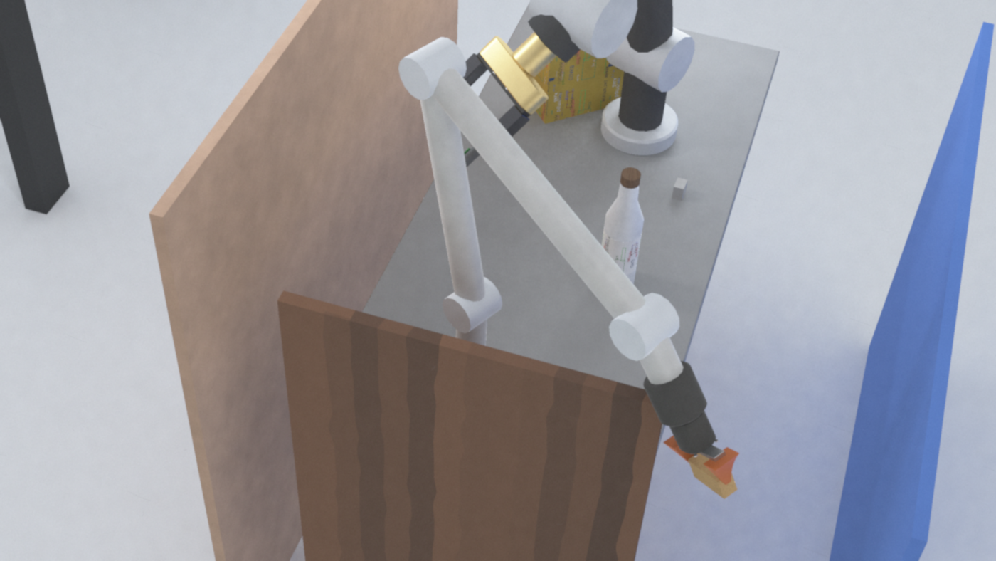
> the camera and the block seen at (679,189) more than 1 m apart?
Yes
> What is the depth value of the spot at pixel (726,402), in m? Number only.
3.09
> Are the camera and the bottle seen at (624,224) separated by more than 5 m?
No
